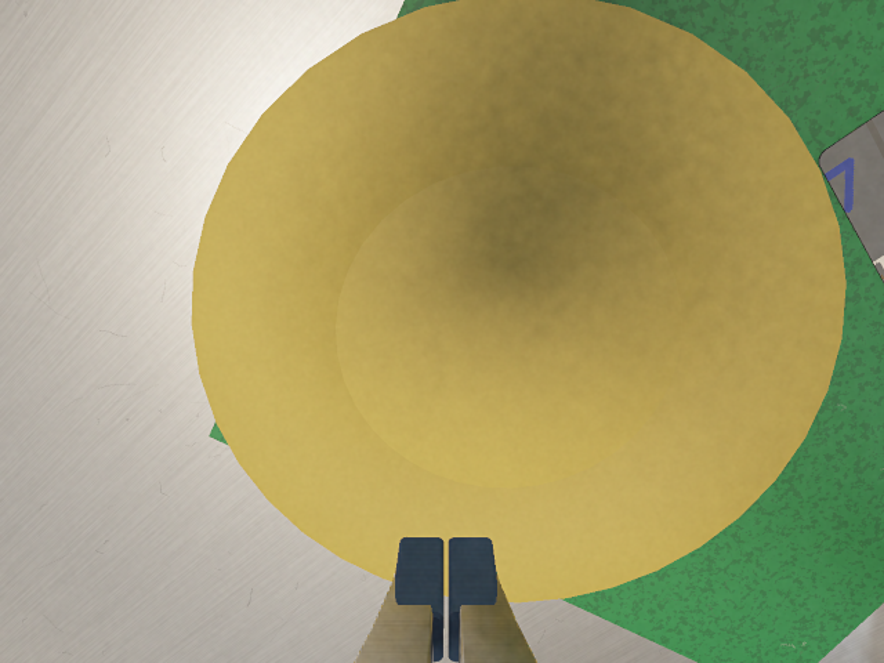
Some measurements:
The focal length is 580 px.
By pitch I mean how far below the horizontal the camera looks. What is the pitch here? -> 69 degrees
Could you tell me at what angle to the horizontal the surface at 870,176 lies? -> 0 degrees
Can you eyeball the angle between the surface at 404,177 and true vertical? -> 67 degrees
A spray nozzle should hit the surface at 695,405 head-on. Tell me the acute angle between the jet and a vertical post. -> 23 degrees
